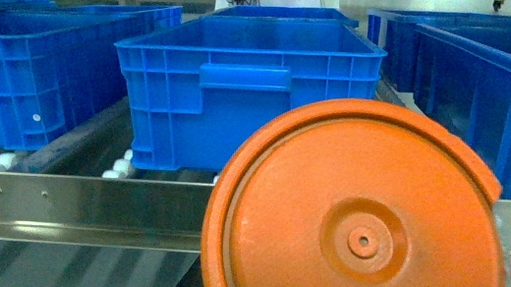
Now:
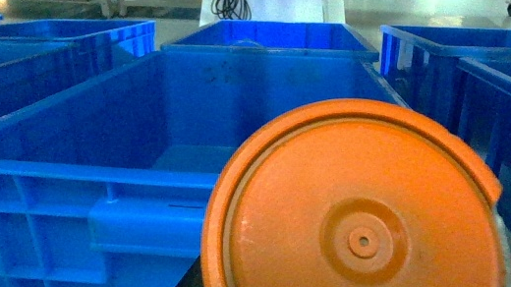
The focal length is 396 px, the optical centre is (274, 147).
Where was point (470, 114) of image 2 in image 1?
[423, 63]
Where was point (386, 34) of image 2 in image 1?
[371, 16]
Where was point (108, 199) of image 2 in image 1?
[208, 62]
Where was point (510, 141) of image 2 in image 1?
[442, 72]
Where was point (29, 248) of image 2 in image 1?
[163, 94]
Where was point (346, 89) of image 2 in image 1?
[334, 47]
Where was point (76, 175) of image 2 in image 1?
[195, 48]
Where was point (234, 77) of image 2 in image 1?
[253, 37]
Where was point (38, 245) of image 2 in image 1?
[169, 90]
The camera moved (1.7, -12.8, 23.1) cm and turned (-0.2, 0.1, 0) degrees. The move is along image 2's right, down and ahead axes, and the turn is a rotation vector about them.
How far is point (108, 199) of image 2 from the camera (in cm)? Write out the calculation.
Match in image 1: (208, 62)
Lens distortion: small
Corrected for the turn = (208, 62) rotated by (0.2, -0.1, 0) degrees = (207, 61)
Disparity in y = 61 - 199 = -138 px
Pixels from centre = 61 - 147 = -86 px
Depth = (focal length * move down - pixels from centre * move ahead) / disparity = (396 * (-12.8) - (-86) * 23.1) / (-138) = (-5068.8 - (-1986.6)) / (-138) = -3082.2 / (-138) = 22.3 cm
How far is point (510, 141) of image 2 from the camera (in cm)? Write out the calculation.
Match in image 1: (442, 72)
Lens distortion: small
Corrected for the turn = (442, 72) rotated by (0.2, -0.1, 0) degrees = (441, 71)
Disparity in y = 71 - 141 = -70 px
Pixels from centre = 71 - 147 = -76 px
Depth = (focal length * move down - pixels from centre * move ahead) / disparity = (396 * (-12.8) - (-76) * 23.1) / (-70) = (-5068.8 - (-1755.6)) / (-70) = -3313.2 / (-70) = 47.3 cm
